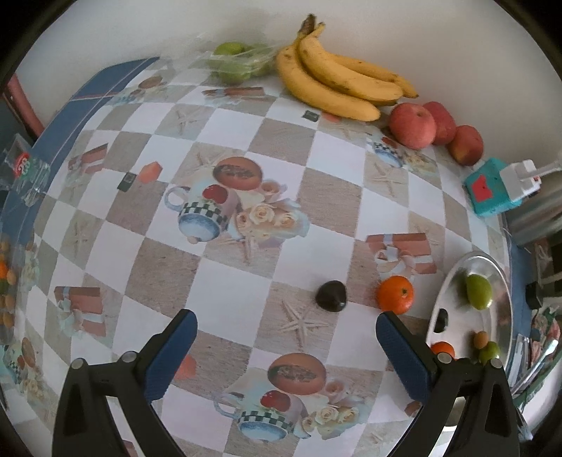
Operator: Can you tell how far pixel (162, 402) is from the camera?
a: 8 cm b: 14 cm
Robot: b
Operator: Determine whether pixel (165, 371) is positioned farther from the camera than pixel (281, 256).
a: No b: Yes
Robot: a
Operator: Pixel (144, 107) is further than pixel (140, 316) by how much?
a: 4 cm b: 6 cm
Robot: b
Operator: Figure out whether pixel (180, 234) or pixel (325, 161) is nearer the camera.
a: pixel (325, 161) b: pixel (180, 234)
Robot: b
